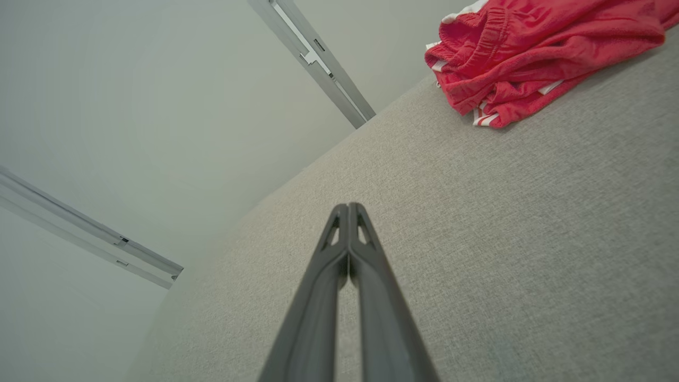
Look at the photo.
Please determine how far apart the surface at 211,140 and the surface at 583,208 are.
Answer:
32.7 in.
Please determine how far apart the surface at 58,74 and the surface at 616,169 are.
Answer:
42.1 in.
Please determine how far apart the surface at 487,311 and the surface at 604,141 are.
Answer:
5.4 in.
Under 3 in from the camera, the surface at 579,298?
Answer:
Nope.
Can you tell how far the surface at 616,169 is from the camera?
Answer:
6.2 in.
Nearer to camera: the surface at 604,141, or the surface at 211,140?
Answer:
The surface at 604,141.
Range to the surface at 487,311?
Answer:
6.3 in.
